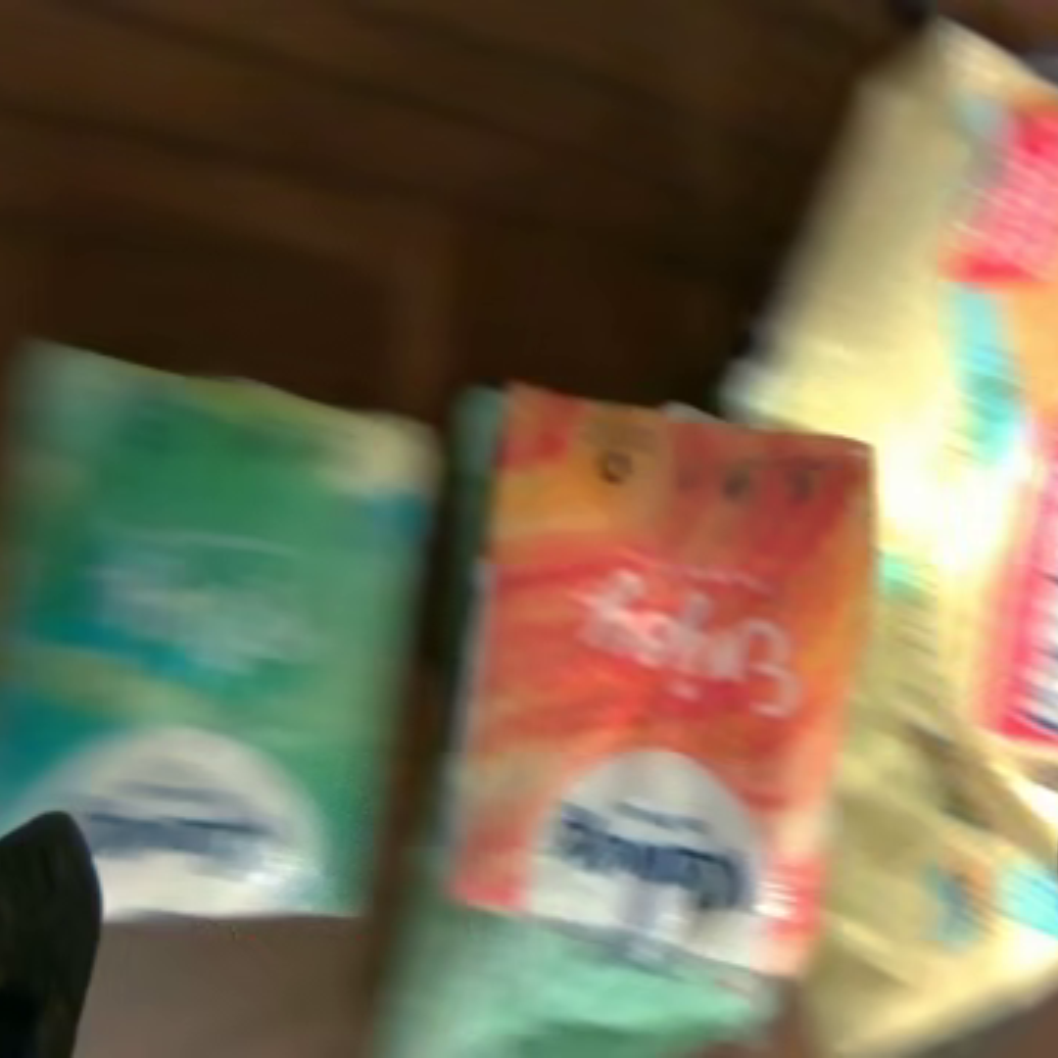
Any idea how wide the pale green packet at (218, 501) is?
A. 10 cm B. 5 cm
B.
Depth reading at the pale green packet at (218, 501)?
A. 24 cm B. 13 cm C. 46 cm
B.
